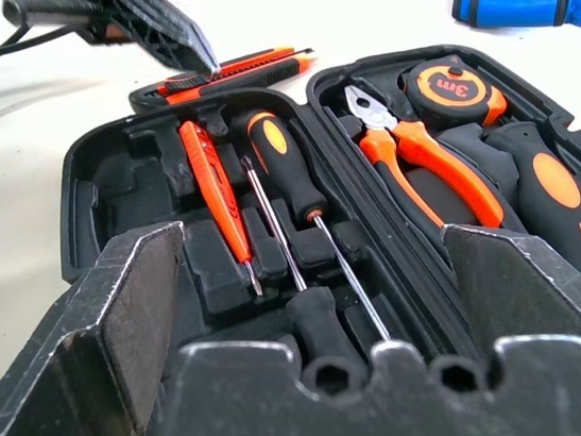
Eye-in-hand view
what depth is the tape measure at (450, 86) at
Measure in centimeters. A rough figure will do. Approximately 22 centimeters.
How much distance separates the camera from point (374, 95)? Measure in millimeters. About 224 millimeters.
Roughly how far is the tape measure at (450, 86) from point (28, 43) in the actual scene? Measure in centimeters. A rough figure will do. 33 centimeters or so.
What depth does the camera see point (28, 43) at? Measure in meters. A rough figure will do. I'd say 0.33 meters.
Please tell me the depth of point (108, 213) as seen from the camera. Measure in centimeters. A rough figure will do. Around 19 centimeters.
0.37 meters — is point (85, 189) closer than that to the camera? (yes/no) yes
